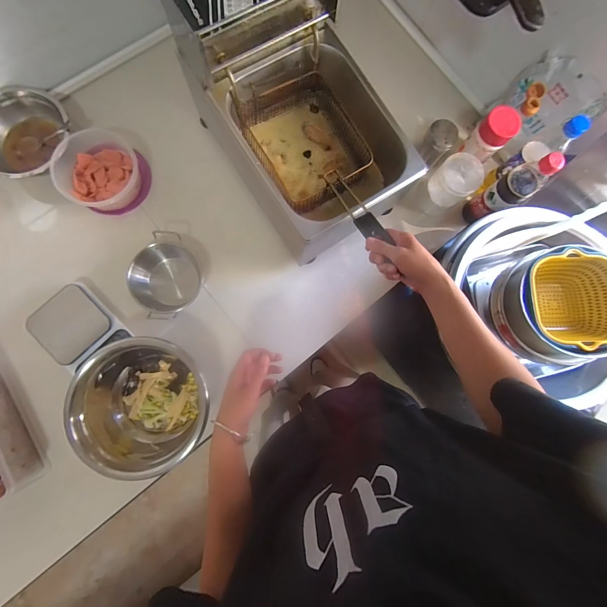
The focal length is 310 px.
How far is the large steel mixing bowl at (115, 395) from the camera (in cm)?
57.5
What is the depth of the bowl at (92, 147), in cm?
63.4
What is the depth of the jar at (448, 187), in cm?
67.9
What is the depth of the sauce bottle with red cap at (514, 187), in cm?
61.2
